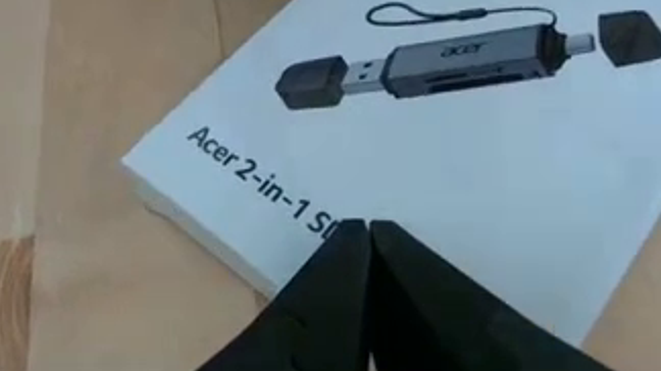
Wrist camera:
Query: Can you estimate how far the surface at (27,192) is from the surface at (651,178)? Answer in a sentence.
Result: The real-world distance between the surface at (651,178) and the surface at (27,192) is approximately 143 millimeters.
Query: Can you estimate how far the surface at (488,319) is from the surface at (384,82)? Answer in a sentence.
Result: The real-world distance between the surface at (384,82) and the surface at (488,319) is approximately 68 millimeters.
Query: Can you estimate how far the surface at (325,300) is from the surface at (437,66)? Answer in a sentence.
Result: The real-world distance between the surface at (437,66) and the surface at (325,300) is approximately 70 millimeters.
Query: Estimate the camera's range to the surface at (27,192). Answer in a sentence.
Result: The camera is separated from the surface at (27,192) by 166 millimeters.
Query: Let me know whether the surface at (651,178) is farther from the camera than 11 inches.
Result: no
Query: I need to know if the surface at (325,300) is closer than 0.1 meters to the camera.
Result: yes
